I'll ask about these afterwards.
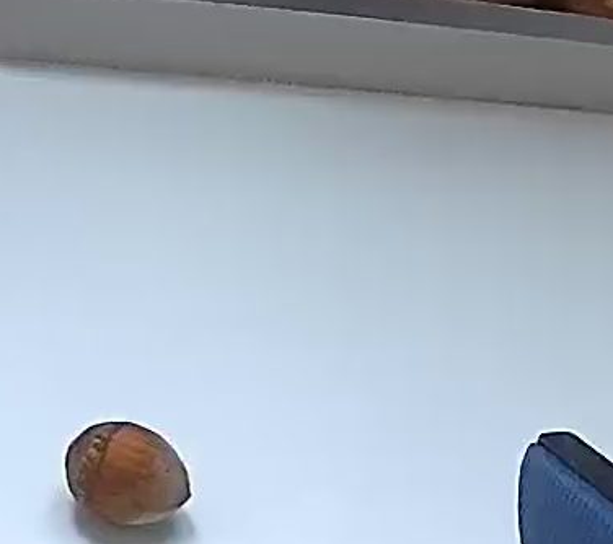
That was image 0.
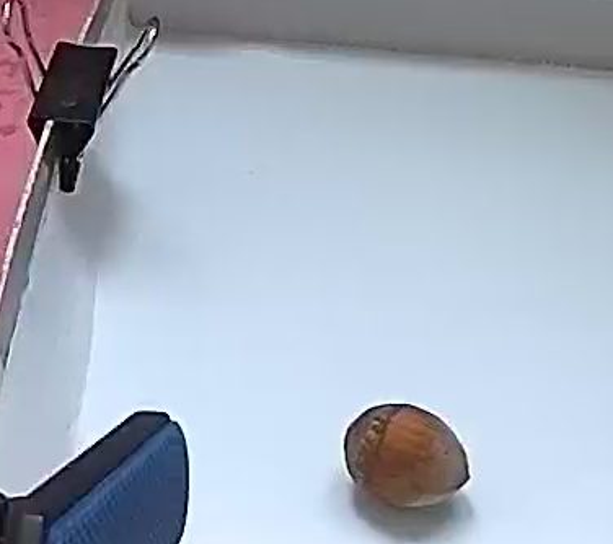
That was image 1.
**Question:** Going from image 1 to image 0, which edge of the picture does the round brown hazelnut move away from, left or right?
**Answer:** right

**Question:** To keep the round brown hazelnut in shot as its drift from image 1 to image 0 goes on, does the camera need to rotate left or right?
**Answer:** left

